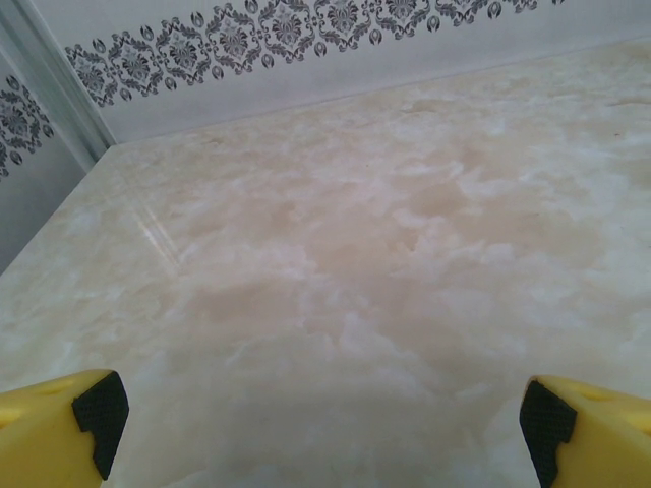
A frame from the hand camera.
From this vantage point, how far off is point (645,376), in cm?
It's about 15.9 cm away.

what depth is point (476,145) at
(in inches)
About 12.0 in.

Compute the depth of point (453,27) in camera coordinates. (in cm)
It's roughly 41.1 cm from the lens.

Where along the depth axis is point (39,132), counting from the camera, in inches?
Its depth is about 17.5 in.

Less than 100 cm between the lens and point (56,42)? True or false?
True

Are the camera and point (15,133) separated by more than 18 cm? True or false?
True

